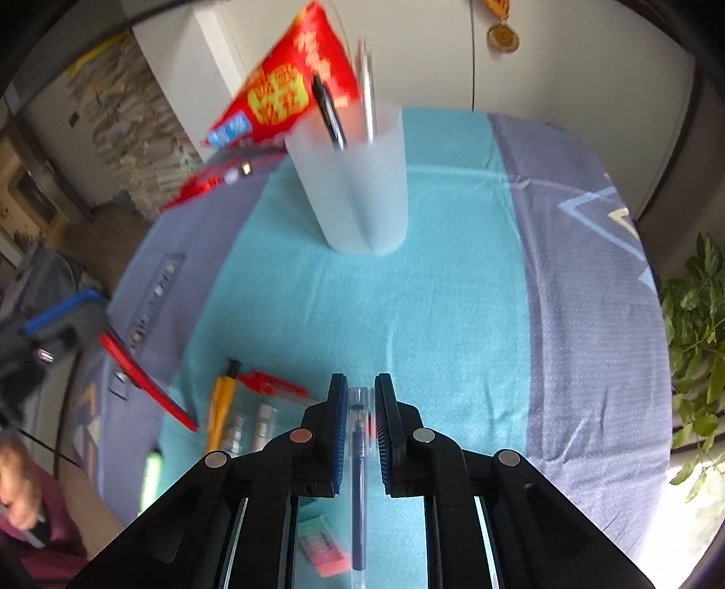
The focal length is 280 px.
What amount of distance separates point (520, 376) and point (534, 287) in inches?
2.65

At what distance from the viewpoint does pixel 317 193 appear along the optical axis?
163 millimetres

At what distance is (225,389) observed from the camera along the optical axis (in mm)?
170

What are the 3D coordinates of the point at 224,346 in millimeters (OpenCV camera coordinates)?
(-102, 28, 192)

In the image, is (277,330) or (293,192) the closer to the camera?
(277,330)

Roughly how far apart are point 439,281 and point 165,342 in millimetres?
234

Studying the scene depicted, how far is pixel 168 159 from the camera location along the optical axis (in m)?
0.815

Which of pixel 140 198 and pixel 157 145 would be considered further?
pixel 140 198

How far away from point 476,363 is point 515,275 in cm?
7.4

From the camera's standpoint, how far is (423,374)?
6.30 inches

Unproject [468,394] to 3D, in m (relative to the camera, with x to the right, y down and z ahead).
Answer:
(0.063, 0.050, 0.149)

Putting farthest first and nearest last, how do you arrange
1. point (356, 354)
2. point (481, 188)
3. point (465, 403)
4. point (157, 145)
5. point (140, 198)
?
point (140, 198), point (157, 145), point (481, 188), point (356, 354), point (465, 403)

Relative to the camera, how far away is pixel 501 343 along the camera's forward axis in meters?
0.159

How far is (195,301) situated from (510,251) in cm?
26.6

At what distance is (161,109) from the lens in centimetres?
58.0

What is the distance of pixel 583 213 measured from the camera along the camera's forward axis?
0.191 metres

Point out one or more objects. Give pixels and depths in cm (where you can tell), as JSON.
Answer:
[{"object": "cup", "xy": [354, 181], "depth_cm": 14.6}, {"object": "eraser", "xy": [324, 548], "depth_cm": 11.1}, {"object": "clear pen", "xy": [358, 476]}, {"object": "orange pen", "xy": [222, 408], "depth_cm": 16.4}]

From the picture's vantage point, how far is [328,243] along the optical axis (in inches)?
8.49
